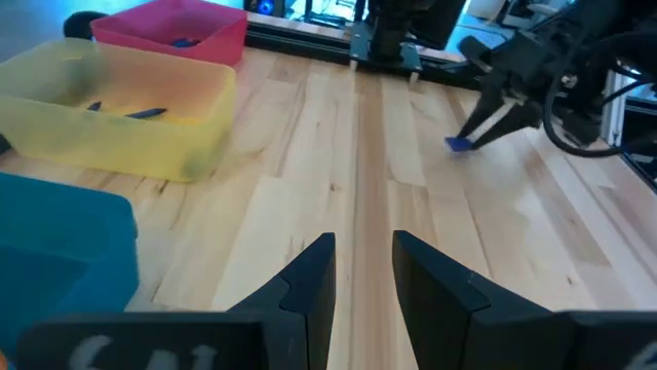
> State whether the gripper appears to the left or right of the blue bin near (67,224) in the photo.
Right
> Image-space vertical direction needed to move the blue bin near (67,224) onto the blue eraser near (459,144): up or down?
Up
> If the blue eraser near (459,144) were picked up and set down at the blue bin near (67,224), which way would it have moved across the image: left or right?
Left
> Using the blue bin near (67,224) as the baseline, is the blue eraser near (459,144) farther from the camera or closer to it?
Farther
